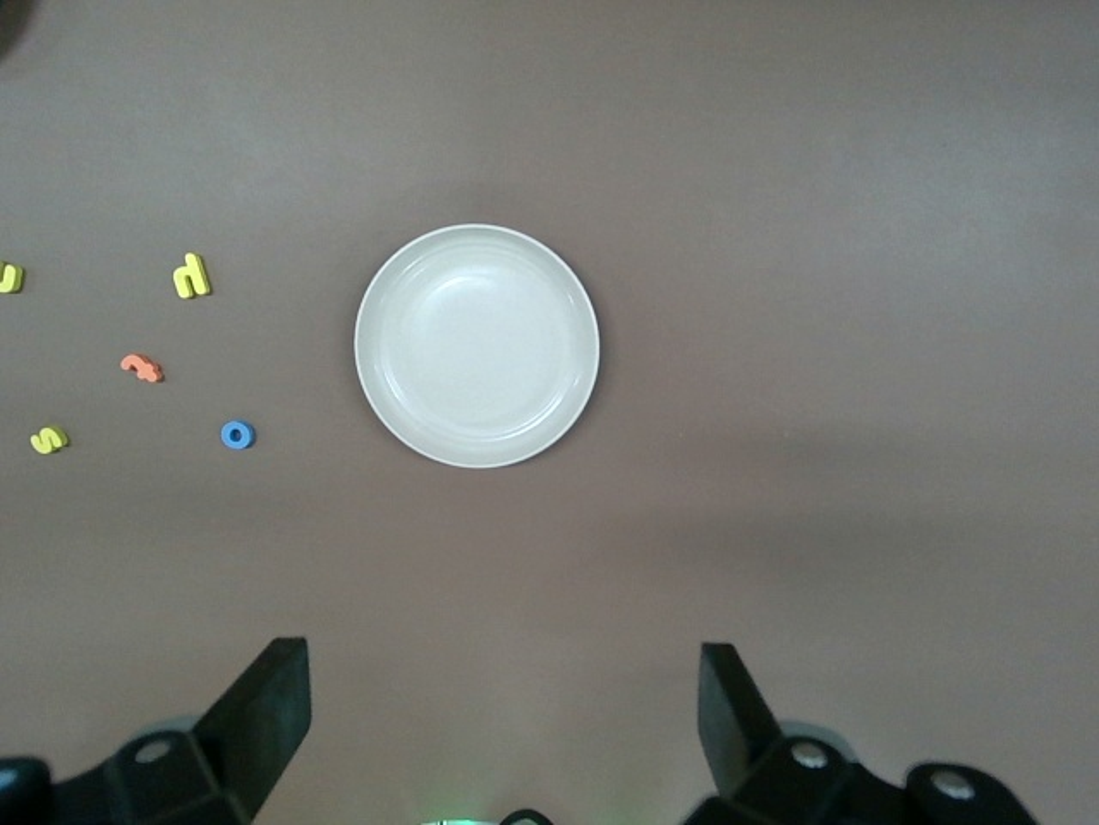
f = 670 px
Determine whether the beige plate at (478,348) is narrower than 10 centimeters. (yes/no)
No
